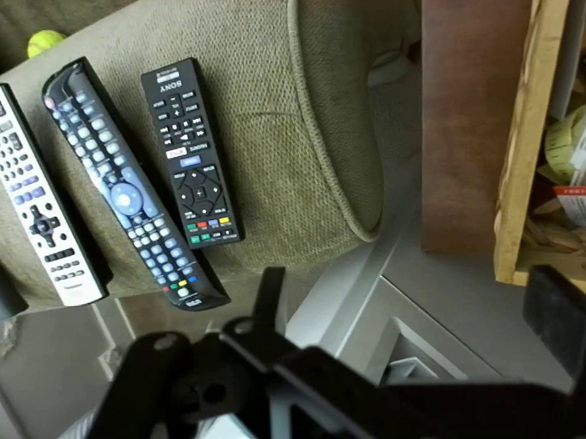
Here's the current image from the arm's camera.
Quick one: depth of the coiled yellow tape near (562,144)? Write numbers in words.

Thirty centimetres.

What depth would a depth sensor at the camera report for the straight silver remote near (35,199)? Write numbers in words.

Thirty-nine centimetres.

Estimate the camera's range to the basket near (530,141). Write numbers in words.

Twenty-six centimetres.

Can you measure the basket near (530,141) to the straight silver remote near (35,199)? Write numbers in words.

Thirty-eight centimetres.

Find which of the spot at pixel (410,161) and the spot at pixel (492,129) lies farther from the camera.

The spot at pixel (410,161).

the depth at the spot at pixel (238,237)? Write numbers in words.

Thirty-one centimetres.

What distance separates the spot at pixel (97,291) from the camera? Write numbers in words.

Forty centimetres.

